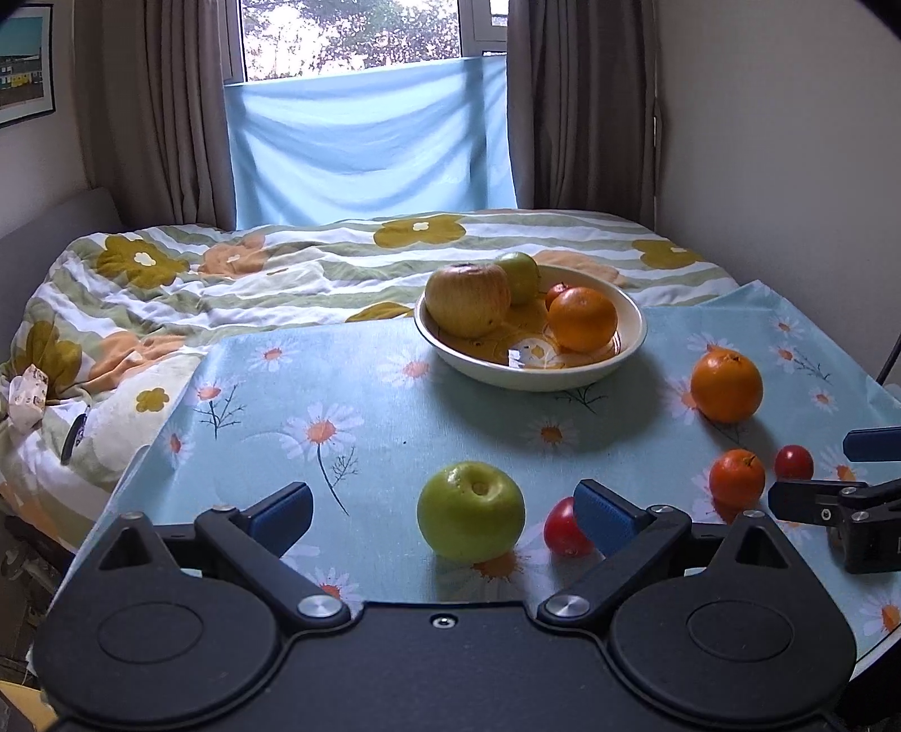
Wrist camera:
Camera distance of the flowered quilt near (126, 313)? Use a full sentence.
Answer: Along the camera's viewing axis, the flowered quilt near (126, 313) is 85.7 cm out.
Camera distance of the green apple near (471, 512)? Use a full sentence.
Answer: Along the camera's viewing axis, the green apple near (471, 512) is 18.5 cm out.
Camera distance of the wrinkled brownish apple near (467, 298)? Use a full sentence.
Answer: Along the camera's viewing axis, the wrinkled brownish apple near (467, 298) is 32.9 cm out.
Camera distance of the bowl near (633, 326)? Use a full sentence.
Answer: Along the camera's viewing axis, the bowl near (633, 326) is 33.7 cm out.
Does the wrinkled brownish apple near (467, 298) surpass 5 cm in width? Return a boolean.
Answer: True
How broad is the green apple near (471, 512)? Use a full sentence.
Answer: Width-wise, the green apple near (471, 512) comes in at 5.1 cm.
